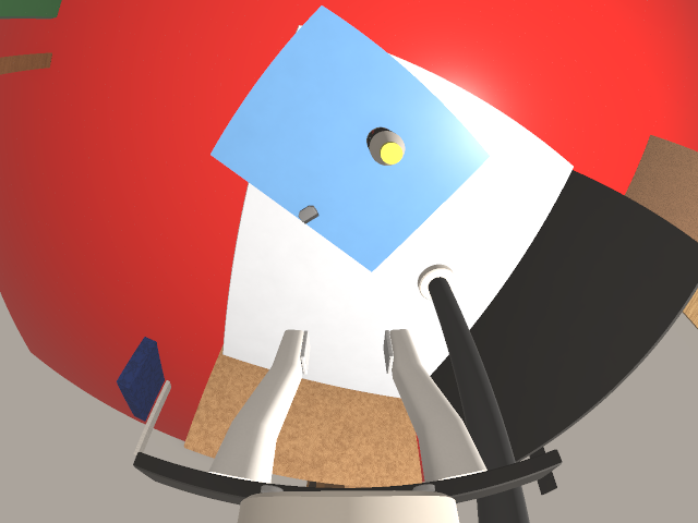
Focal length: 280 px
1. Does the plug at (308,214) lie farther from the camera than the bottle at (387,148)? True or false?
True
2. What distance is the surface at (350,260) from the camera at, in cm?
Approximately 61.3 cm
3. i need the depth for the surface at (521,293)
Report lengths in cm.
Approximately 66.7 cm
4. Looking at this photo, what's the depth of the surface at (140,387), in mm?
Approximately 1663 mm
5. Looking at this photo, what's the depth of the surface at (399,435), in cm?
Approximately 76.6 cm
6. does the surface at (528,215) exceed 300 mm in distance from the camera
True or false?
True
